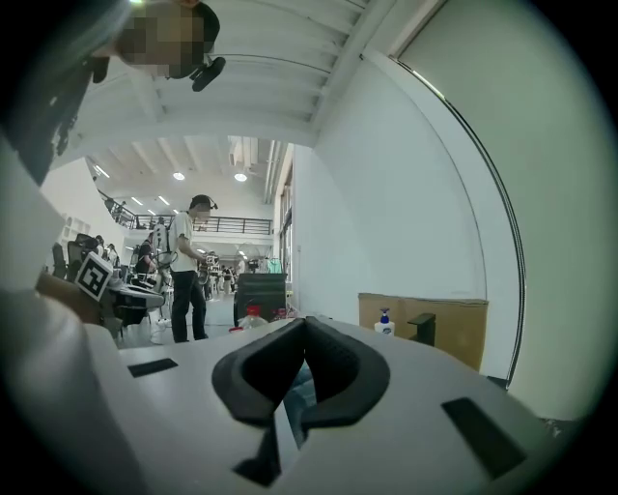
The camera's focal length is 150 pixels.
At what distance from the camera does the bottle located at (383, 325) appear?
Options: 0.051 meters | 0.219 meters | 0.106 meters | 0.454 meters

0.454 meters

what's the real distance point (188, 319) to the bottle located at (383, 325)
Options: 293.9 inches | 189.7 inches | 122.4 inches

122.4 inches

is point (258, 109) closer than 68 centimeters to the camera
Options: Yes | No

No

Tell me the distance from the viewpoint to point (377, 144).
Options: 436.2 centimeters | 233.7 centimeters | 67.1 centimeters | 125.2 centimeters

67.1 centimeters

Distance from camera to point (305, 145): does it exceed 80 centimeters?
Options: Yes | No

Yes

